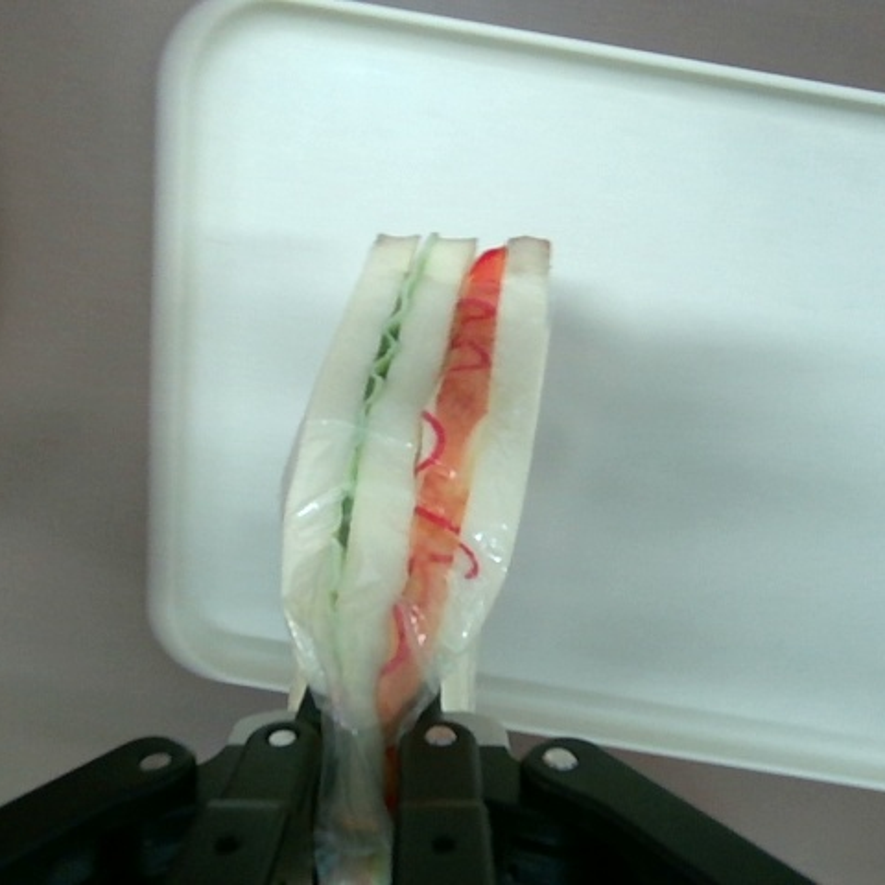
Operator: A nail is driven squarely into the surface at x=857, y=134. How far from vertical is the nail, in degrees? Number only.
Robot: 0
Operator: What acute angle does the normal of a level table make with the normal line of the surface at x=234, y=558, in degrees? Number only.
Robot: 1
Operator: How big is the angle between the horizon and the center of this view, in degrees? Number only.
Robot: 70
